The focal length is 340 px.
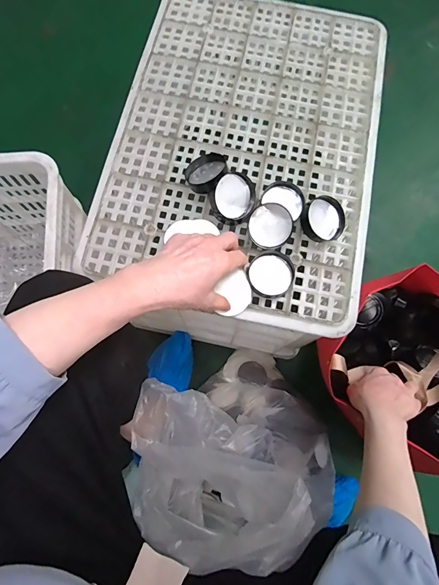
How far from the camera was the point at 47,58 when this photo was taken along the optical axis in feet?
5.109

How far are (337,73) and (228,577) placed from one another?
0.760m

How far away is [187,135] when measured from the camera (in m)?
0.544

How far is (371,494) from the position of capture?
39.3 cm

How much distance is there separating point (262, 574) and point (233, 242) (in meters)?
0.395

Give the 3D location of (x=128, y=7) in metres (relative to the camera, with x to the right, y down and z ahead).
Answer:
(-0.438, -1.365, 1.634)

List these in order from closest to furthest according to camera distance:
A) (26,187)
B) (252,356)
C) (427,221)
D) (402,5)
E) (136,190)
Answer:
(136,190) → (26,187) → (252,356) → (427,221) → (402,5)

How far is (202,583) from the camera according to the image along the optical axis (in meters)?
0.415

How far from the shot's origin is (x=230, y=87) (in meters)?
0.570

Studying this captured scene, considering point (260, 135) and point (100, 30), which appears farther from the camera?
point (100, 30)

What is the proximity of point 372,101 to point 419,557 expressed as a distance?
0.617 meters

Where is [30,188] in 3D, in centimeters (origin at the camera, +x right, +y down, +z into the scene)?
(-35.4, -19.6, 64.0)

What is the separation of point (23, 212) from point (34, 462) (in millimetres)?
539

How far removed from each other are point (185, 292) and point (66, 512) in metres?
0.293

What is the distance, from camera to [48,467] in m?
0.395

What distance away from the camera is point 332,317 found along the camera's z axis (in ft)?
1.582

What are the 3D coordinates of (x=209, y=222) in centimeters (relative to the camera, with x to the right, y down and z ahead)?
(-1.5, -10.4, 50.9)

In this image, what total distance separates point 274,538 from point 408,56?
4.087 feet

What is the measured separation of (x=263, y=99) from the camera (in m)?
0.565

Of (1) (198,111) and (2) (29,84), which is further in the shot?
(2) (29,84)

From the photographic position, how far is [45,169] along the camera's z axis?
0.562m

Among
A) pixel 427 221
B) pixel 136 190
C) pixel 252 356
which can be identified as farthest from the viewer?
pixel 427 221
